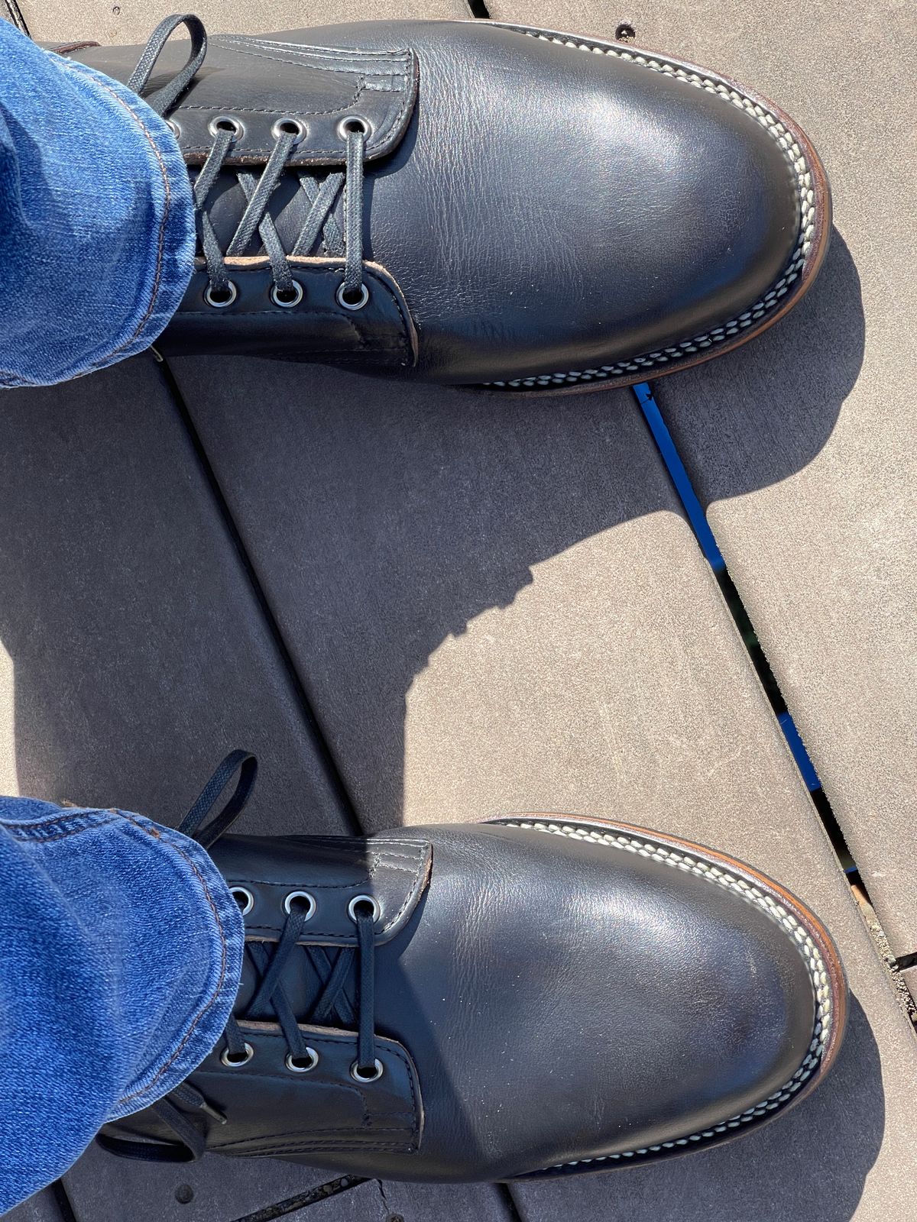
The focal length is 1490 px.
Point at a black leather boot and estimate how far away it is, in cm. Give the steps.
Location: (477, 201)
Edges: (73, 54), (825, 237)
Span in the image = sqrt((825 - 73)**2 + (237 - 54)**2) = 774 px
Actual span ~ 23.5 cm
Distance = focal length * actual span / span in the image = 1490 * 23.5 / 774 = 45.2 cm
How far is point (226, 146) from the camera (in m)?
0.440
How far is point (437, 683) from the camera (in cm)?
49.8
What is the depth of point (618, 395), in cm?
49.2
